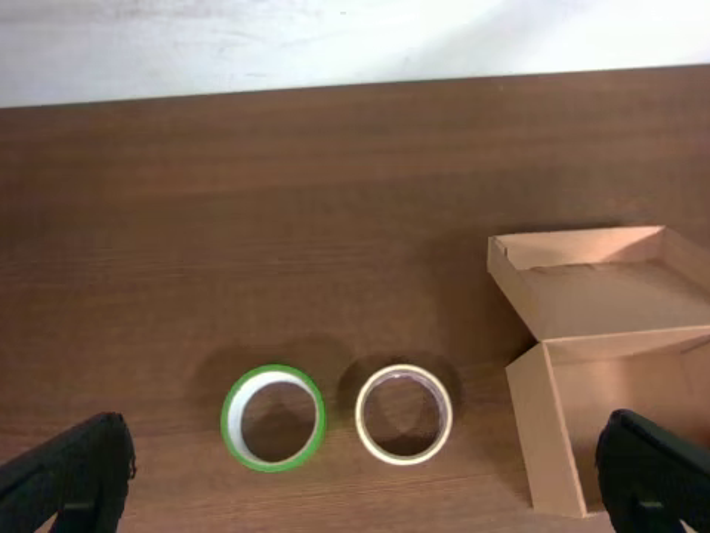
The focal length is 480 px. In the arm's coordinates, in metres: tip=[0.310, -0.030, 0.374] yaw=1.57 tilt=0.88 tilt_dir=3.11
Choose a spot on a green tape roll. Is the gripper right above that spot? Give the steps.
Green tape roll: pixel (272, 375)
Where the gripper would land: (358, 475)
Offset right in the image ≈ -0.080 m
Offset up in the image ≈ 0.083 m
Image right, in the arm's axes = (cos(yaw), sin(yaw)) = (cos(1.57), sin(1.57)) = (0.001, 1.000)
Image up, in the arm's axes = (-sin(yaw), cos(yaw)) = (-1.000, 0.001)
Move = offset right × image right + offset up × image up = -0.080 × (0.001, 1.000) + 0.083 × (-1.000, 0.001) = (-0.083, -0.080) m
Goal = tip + move = (0.310, -0.030) + (-0.083, -0.080) = (0.227, -0.110) m
Distance to move = √((-0.083)² + (-0.080)²) = 0.115 m
Lined up (within 0.02 m)? 0.115 ≥ 0.02, so no
